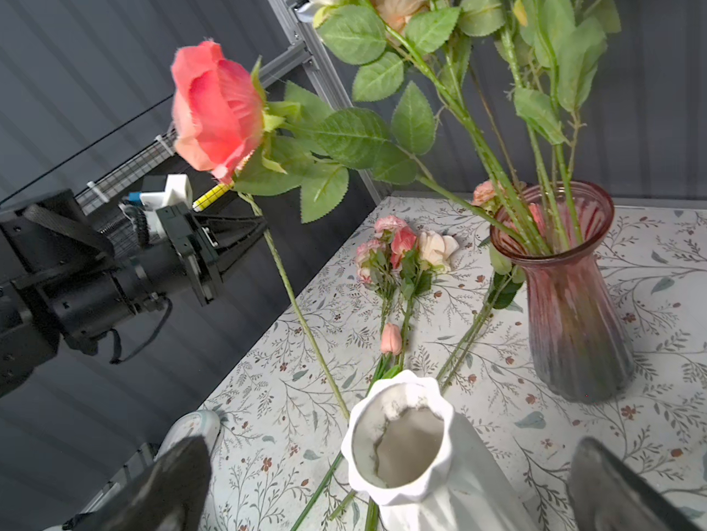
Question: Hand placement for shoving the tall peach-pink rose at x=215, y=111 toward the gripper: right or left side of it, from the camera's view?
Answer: left

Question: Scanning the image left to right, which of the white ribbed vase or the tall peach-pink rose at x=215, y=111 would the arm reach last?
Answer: the white ribbed vase

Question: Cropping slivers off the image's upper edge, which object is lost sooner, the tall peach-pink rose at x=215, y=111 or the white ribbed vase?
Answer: the tall peach-pink rose

